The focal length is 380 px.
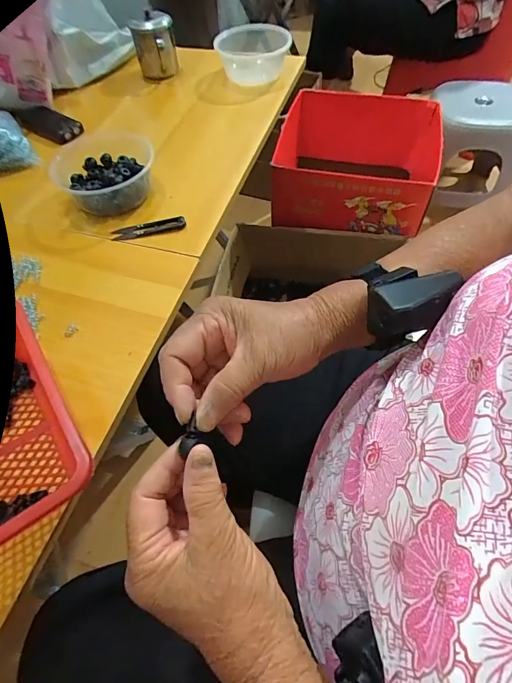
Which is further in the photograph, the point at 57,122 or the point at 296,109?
the point at 296,109

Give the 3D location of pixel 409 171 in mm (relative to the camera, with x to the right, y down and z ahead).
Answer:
(454, -502, 1127)

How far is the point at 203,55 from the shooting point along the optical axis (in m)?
0.772

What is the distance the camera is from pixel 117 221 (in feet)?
1.759

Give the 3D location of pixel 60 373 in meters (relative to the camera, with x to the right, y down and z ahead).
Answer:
(-0.213, 0.035, 0.414)

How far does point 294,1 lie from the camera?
1.847 m

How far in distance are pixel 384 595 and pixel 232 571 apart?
0.078m

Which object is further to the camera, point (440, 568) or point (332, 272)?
point (332, 272)

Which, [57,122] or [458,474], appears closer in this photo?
[458,474]

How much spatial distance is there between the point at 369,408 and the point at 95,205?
45.8 centimetres

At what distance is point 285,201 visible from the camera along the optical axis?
88.9 cm

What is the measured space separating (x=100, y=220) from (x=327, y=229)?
56.7 cm

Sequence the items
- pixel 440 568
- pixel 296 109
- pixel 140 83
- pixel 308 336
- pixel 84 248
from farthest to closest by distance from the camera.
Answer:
pixel 296 109 → pixel 140 83 → pixel 84 248 → pixel 308 336 → pixel 440 568

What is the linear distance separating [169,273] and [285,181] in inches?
18.95

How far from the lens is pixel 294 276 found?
3.533 ft

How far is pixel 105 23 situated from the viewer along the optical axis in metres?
0.810

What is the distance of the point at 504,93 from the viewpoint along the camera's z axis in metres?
1.074

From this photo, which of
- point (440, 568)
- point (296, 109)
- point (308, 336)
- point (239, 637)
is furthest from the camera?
point (296, 109)

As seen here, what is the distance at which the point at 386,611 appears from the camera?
189 millimetres

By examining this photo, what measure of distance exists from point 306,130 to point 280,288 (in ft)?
1.440

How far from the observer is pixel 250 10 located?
1.414 m

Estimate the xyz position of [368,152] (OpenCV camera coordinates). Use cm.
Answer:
(32.2, -53.9, 108.9)

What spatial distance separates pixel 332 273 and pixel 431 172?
0.436m
